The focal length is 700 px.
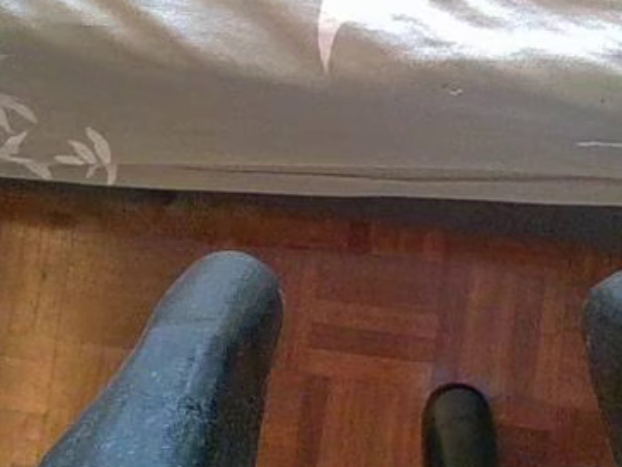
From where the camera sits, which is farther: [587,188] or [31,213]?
[31,213]

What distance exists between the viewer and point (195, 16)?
0.977 ft

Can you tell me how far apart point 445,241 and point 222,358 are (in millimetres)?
620

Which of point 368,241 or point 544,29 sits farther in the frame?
point 368,241

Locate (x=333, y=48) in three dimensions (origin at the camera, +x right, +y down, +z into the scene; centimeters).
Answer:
(0.9, -7.8, 29.2)

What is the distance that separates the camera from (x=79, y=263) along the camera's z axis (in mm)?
712

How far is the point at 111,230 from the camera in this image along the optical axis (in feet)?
2.325

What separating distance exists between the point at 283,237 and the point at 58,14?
0.406 meters

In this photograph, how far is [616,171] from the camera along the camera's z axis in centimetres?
35.4

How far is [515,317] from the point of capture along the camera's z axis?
66.0cm

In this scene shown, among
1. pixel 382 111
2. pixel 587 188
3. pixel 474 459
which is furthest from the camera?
pixel 474 459

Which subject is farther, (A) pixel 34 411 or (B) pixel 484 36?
(A) pixel 34 411

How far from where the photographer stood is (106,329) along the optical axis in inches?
27.71

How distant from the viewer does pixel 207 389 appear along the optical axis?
0.220 feet

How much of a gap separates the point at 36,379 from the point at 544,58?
0.609m

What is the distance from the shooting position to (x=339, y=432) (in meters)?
0.672

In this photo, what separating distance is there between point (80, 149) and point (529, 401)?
1.540 feet

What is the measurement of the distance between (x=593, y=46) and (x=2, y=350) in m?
0.643

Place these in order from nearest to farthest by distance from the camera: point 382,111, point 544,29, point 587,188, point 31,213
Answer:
point 544,29
point 382,111
point 587,188
point 31,213

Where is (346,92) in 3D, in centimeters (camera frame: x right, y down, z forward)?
(1.6, -6.3, 31.0)

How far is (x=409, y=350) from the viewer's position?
0.668 metres

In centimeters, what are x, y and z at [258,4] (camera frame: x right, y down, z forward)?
(-2.2, -9.5, 29.1)

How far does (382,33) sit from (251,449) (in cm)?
23.2
